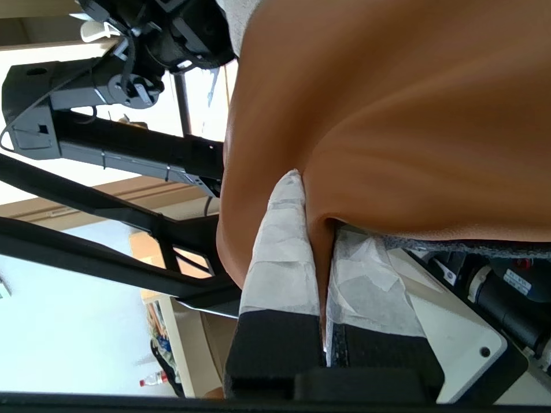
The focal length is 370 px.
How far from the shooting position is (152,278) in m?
0.222

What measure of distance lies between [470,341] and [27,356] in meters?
1.598

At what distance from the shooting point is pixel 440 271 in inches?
26.81

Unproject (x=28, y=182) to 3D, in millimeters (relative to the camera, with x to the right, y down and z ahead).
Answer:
(-152, -15, 229)

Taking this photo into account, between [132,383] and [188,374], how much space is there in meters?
0.419

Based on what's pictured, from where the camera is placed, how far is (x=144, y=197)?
1371 millimetres

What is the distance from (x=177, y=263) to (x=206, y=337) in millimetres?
1299

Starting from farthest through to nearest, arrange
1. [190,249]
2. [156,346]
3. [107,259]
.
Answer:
[156,346]
[190,249]
[107,259]

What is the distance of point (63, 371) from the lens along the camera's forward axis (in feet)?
4.845

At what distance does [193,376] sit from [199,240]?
49.33 inches

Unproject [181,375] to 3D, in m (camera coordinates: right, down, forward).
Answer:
(-0.348, 0.628, 1.372)

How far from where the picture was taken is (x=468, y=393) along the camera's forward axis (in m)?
0.379

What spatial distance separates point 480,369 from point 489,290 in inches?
9.55

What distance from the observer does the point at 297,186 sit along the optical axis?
13.6 centimetres

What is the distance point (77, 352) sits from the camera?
147.1cm

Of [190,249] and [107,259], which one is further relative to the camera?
[190,249]

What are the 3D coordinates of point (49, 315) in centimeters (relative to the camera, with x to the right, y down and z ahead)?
(-84.9, 40.8, 138.9)

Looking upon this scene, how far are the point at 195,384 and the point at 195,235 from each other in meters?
1.269

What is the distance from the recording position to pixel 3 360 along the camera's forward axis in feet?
4.520

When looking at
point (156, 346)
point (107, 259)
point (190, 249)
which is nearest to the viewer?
point (107, 259)

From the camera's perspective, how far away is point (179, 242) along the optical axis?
0.993 ft
